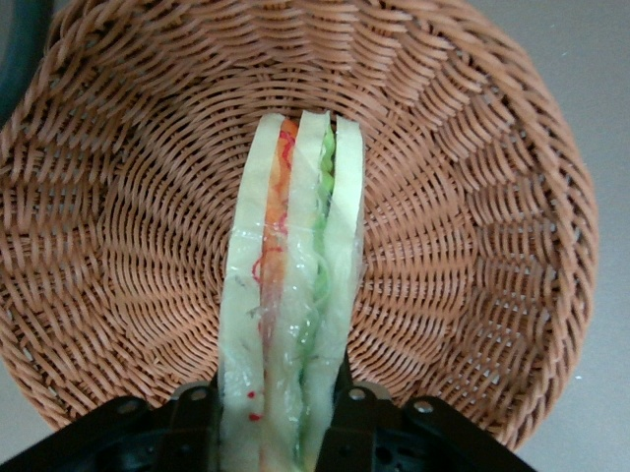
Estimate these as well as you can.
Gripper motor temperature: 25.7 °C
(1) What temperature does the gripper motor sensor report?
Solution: 25.7 °C
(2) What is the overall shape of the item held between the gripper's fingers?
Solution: It is long and narrow, with layers running along its length.
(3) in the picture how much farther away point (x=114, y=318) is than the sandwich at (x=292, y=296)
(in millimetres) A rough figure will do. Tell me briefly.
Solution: It's 103 mm farther away.
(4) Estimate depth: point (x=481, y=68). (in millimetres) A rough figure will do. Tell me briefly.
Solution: Somewhere near 148 mm.
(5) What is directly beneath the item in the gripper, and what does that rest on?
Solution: A brown woven wicker basket is beneath it, resting on a plain grey surface.
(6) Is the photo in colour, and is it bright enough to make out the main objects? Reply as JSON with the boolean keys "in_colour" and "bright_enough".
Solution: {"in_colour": true, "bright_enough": true}
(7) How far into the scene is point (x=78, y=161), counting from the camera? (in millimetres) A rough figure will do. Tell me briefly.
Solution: About 198 mm from the camera.
